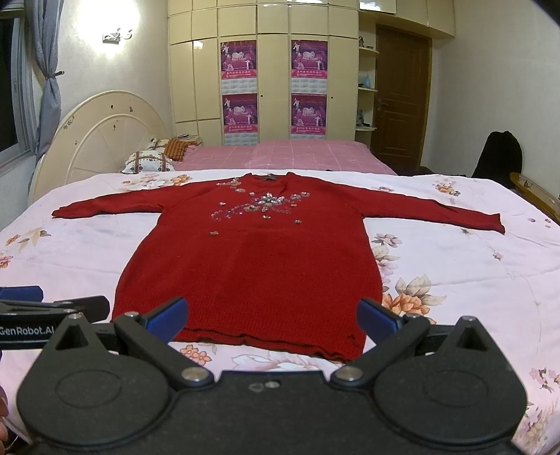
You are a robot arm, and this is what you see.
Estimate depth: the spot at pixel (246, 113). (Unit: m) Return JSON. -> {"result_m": 2.606}
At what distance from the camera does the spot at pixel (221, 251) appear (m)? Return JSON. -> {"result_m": 0.439}
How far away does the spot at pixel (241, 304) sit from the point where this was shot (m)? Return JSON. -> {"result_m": 0.339}
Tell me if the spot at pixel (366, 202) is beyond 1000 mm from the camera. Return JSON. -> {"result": false}
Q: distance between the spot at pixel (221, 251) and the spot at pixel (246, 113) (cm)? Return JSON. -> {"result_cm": 260.7}
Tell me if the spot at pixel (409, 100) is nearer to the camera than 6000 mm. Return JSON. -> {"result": true}
